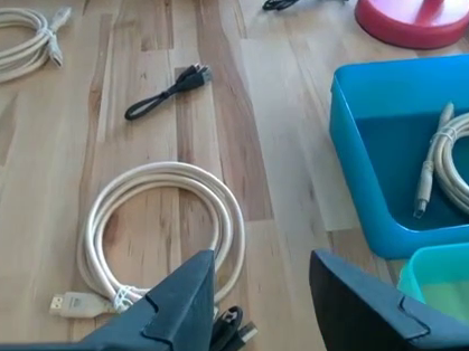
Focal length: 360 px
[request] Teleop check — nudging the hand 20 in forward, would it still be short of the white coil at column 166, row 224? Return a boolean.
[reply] false
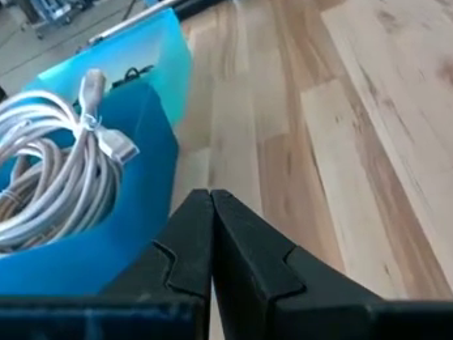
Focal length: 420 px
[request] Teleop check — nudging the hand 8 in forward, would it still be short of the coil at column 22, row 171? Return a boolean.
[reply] true
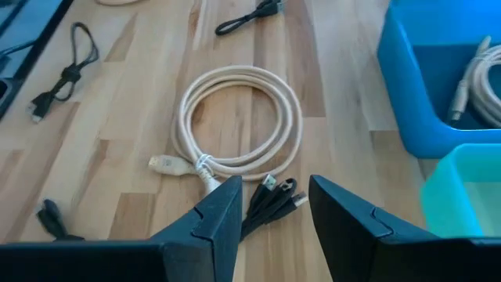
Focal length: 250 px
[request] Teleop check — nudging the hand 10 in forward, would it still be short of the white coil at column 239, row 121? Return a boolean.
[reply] false
